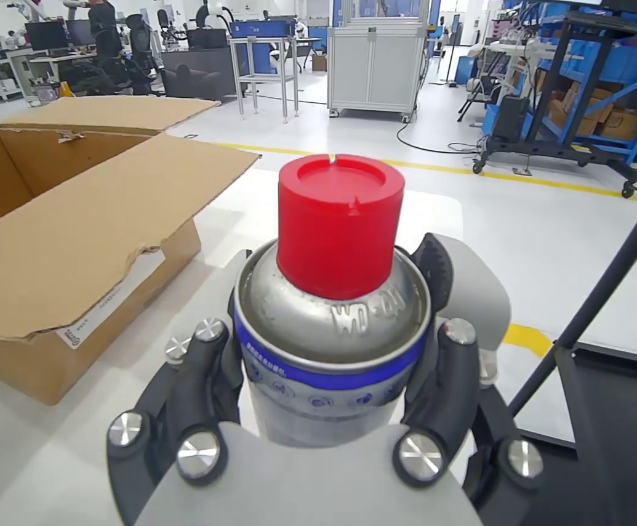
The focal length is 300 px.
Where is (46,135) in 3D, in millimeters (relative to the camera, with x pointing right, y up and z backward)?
(-349, 162, -355)

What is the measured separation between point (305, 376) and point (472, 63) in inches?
236.89

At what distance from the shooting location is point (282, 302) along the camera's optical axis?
0.08m

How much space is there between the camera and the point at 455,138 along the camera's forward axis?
2.73 meters

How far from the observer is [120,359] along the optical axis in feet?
0.94

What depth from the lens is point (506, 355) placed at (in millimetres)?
1005

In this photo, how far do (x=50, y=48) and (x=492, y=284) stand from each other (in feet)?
19.42

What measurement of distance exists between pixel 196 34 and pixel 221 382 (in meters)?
4.90

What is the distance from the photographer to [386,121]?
3.20 metres

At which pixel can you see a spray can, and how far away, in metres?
[333,370], 0.074 metres

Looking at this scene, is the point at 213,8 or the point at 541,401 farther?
the point at 213,8

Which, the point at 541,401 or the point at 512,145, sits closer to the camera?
the point at 541,401

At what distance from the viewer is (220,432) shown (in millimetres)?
63

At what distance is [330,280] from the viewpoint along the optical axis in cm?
7.7

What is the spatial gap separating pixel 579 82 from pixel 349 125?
6.752ft

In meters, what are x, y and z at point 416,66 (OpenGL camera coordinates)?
(1.000, 1.998, -2.833)

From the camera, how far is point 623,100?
2.07 metres
